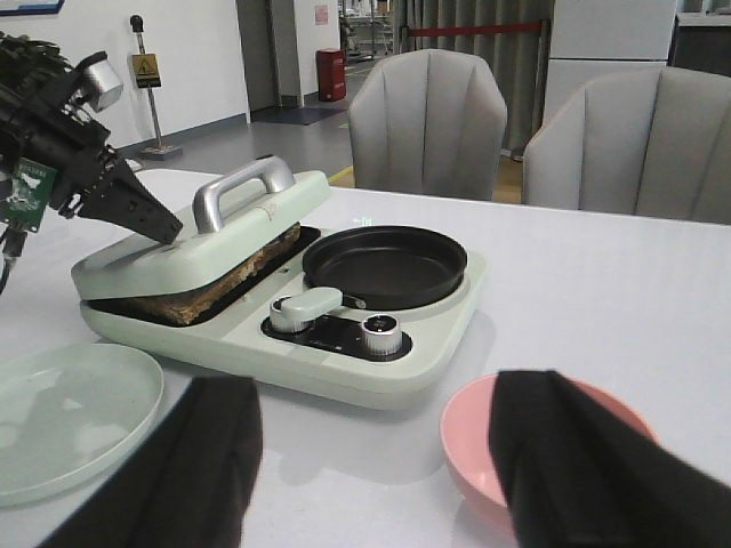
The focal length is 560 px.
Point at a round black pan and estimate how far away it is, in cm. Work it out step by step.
Position in the image: (390, 267)
Edge pixels: (303, 268), (464, 268)
Size in pixels = 464 - 303 = 161 px
True size ≈ 15.6 cm
Depth = focal length × true size / size in pixels = 560 × 15.6 / 161 = 54.3 cm
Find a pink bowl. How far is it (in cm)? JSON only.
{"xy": [465, 416], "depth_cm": 38.7}
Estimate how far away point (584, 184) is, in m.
1.280
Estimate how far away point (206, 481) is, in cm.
7.4
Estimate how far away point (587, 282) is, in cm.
66.5
